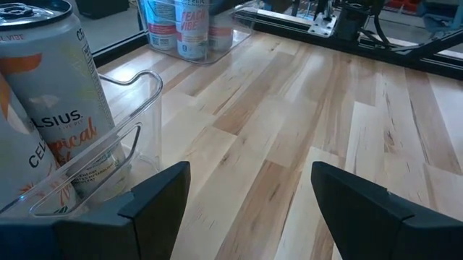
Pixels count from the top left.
Looking at this photo directly, which side of the picture is the soda can at pixel <27, 162> on, right or left?
Answer: left
Which side edge of the image is the soda can at pixel <27, 162> not close to, left or right?
Answer: right
If this scene were split into depth-ordered layers for compositing, would the layer for the white can at pixel <161, 19> sit below the layer for the soda can at pixel <27, 162>?
Answer: yes
